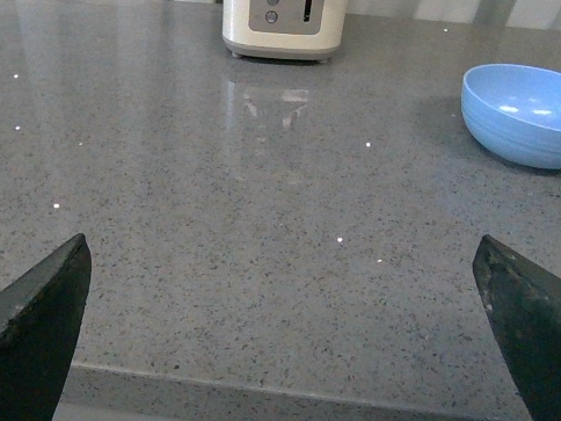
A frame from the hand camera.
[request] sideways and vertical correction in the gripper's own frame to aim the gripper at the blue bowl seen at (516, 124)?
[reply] Shift 0.212 meters right and 0.089 meters down.
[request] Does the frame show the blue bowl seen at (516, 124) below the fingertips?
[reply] No.
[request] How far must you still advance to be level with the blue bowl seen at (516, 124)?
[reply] Estimated 0.243 meters.
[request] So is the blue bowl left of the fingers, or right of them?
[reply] right
